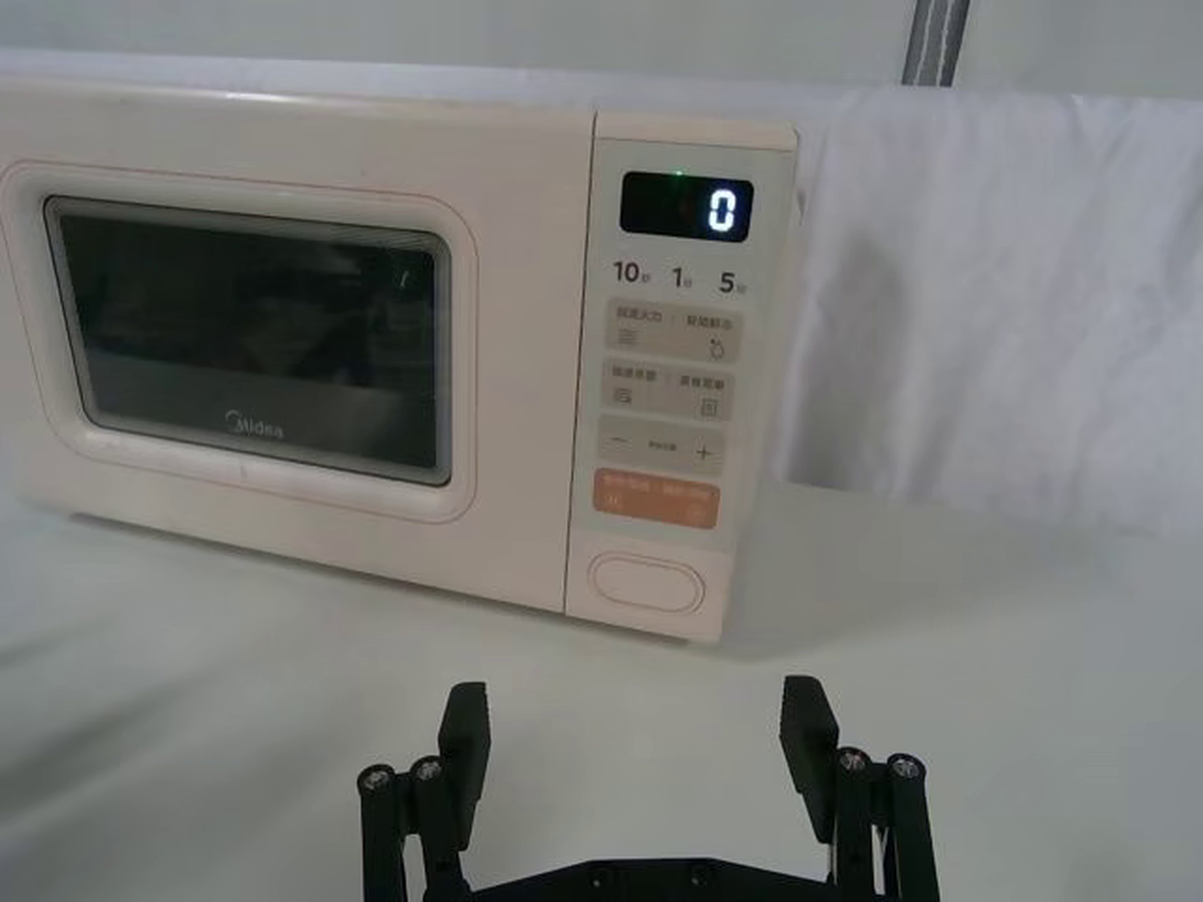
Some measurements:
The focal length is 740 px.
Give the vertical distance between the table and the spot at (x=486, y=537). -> Its height is 4.9 cm.
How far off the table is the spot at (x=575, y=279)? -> Its height is 18.5 cm.
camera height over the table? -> The camera is at 24.5 cm.
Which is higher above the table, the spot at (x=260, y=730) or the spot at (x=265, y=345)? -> It's the spot at (x=265, y=345).
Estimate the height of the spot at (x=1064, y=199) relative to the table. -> Its height is 22.8 cm.
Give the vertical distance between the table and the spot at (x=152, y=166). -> It's 21.5 cm up.
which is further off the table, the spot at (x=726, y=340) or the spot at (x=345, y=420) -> It's the spot at (x=726, y=340).
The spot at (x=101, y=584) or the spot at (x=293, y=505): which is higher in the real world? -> The spot at (x=293, y=505) is higher.
